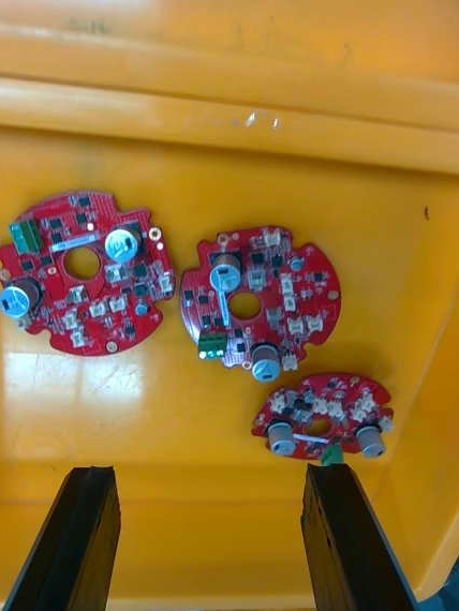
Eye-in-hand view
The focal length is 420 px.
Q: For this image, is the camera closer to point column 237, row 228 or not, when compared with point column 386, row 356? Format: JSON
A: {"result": true}
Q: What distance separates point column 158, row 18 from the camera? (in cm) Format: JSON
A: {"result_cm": 18.0}
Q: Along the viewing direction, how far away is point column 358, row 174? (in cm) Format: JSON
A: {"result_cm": 22.2}
